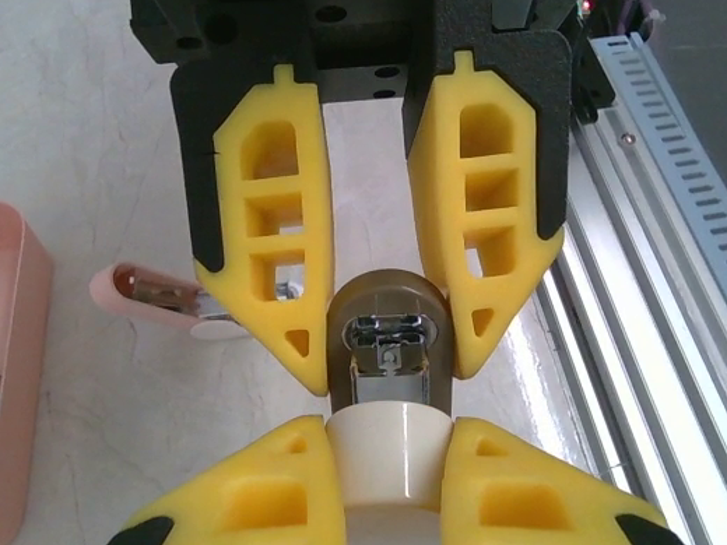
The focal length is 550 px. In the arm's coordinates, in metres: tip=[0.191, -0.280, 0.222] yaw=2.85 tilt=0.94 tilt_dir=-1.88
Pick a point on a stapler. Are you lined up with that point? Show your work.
Stapler: pixel (386, 389)
Going straight down, the gripper lands at: (383, 513)
Error right in the picture ≈ -0.001 m
Error up in the picture ≈ 0.011 m
Picture right, in the arm's axes = (cos(yaw), sin(yaw)) = (cos(2.85), sin(2.85)) = (-0.958, 0.287)
Picture up, in the arm's axes = (-sin(yaw), cos(yaw)) = (-0.287, -0.958)
Move = error right × picture right + error up × picture up = -0.001 × (-0.958, 0.287) + 0.011 × (-0.287, -0.958) = (-0.002, -0.011) m
Target = tip + move = (0.191, -0.280) + (-0.002, -0.011) = (0.189, -0.291) m
Distance to move = √((-0.002)² + (-0.011)²) = 0.011 m
Lined up (within 0.02 m)? 0.011 < 0.02, so yes
